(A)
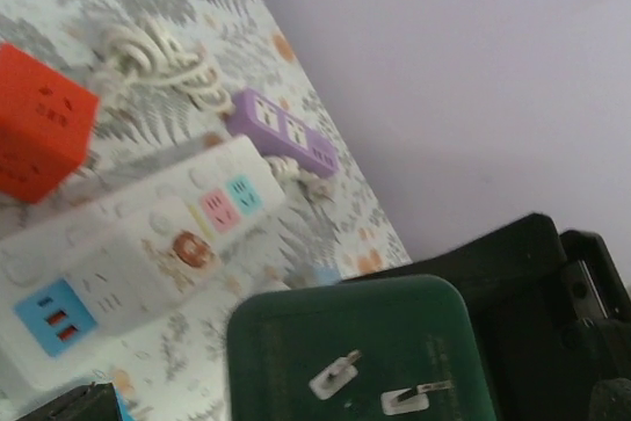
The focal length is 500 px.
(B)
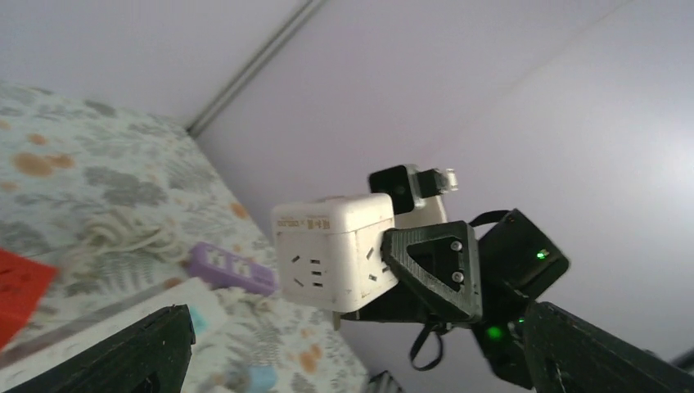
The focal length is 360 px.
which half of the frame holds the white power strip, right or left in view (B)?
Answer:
left
